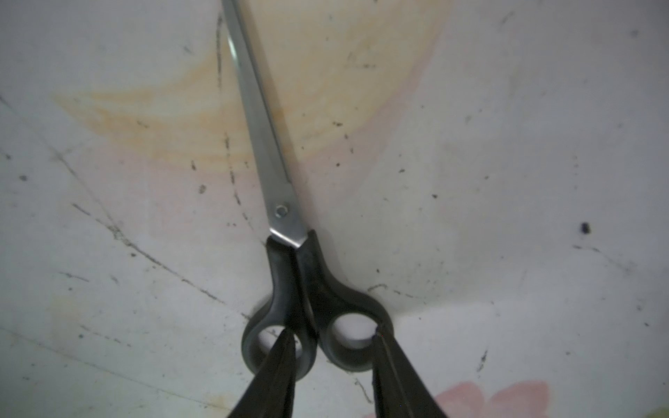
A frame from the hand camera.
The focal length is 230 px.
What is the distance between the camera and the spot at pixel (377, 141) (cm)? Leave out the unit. 8
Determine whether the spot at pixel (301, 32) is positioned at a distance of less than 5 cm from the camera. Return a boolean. false
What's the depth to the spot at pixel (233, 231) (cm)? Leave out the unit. 9
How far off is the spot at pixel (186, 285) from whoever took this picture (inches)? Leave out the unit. 4
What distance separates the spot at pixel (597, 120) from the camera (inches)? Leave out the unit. 3
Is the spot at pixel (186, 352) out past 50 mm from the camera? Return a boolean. true
